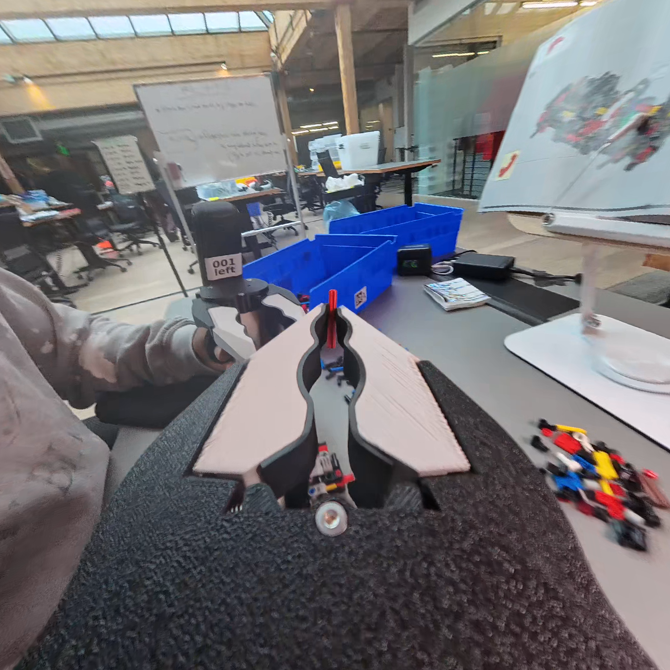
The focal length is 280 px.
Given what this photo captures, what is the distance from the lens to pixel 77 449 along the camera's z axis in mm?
273

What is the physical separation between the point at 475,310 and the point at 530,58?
509.6cm

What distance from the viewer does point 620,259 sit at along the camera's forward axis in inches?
82.83

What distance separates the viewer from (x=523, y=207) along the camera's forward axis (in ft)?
1.085

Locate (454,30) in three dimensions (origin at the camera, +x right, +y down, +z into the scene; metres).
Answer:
(1.827, -4.700, 4.411)

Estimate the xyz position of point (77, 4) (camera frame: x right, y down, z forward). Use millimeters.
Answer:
(-3123, -3997, 3441)

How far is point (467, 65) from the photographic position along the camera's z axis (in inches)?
171.06

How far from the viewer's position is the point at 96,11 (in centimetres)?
354.4

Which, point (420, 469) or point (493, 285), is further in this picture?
point (493, 285)

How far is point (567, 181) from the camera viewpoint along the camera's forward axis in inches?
11.46

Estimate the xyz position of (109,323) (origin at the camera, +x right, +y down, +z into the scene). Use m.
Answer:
(-0.316, -0.016, 0.396)

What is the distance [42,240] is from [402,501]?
5198 mm

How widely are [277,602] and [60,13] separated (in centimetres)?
616.1

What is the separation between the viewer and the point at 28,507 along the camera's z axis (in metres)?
0.207

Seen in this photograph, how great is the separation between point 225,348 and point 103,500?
21.1 cm

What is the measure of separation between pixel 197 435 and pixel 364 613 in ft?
0.167

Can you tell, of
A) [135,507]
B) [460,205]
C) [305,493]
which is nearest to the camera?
[135,507]

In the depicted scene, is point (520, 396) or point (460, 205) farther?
point (460, 205)

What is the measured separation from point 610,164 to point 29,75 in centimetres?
810.4

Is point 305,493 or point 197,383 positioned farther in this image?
point 197,383

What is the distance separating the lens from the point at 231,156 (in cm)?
215.3

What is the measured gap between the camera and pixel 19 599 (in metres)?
0.182

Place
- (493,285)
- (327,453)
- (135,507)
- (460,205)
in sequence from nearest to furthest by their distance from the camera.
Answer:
(135,507)
(327,453)
(493,285)
(460,205)
